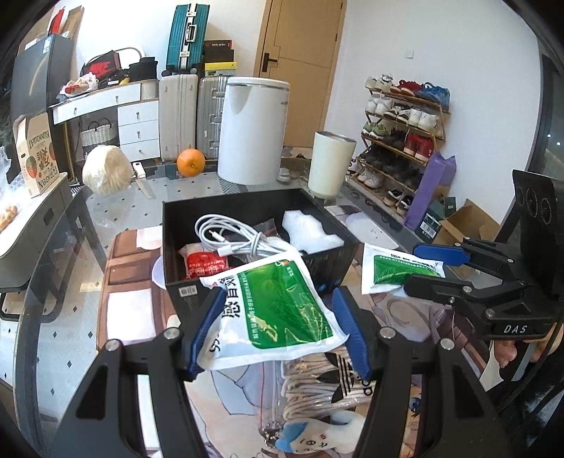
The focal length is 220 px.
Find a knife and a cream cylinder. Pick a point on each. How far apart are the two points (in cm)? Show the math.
Knife: at (141, 181), depth ≈ 40.0 cm
Cream cylinder: at (333, 150), depth ≈ 37.2 cm
Gap across the image ≈ 40.9 cm
Depth gap = 40.0 − 37.2 = 2.8 cm
Total distance = √(gap across the image² + depth gap²) = √(40.9² + 2.8²) = 41.0 cm
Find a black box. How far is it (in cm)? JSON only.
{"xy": [328, 267], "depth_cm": 20.0}
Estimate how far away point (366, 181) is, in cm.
173.8
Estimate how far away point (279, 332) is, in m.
0.09
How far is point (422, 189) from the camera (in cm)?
118.8
